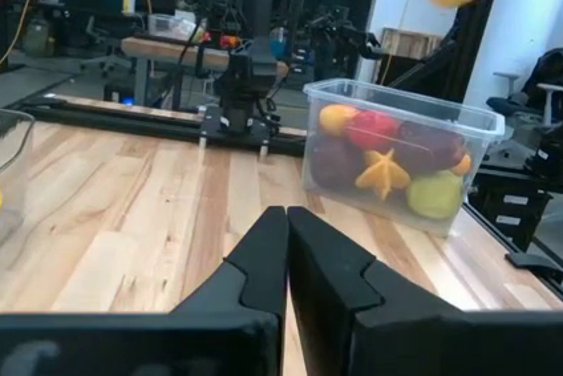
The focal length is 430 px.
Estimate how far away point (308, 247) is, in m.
0.083
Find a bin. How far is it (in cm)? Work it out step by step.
Location: (397, 141)
Endpoints: (308, 136), (473, 174)
Size in the image = √((473 − 308)² + (174 − 136)²) = 169 px
Actual size ≈ 21.7 cm
Depth = focal length × actual size ÷ size in the image = 430 × 21.7 ÷ 169 = 55.2 cm
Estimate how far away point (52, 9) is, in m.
4.410
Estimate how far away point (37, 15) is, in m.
4.410
